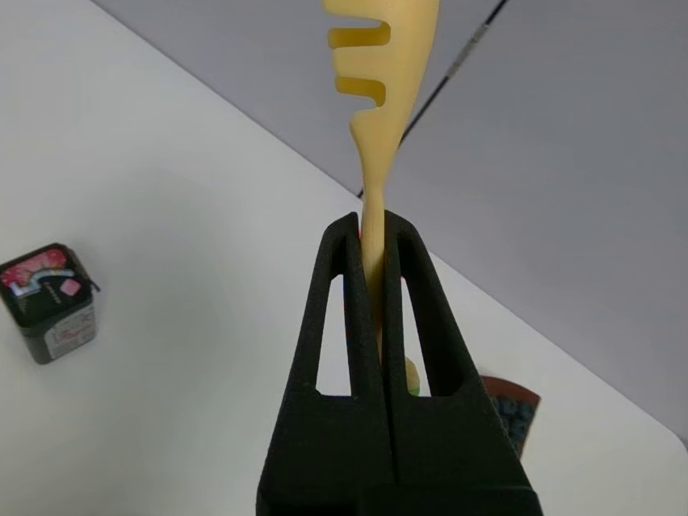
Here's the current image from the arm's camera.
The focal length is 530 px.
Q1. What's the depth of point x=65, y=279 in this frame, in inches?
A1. I'd estimate 11.4 inches.

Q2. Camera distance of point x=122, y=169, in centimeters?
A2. Point x=122, y=169 sits about 42.6 centimeters away.

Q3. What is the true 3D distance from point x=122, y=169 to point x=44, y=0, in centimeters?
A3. It's about 20.1 centimeters.

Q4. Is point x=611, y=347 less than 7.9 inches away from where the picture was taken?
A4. no

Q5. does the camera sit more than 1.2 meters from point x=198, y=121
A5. no

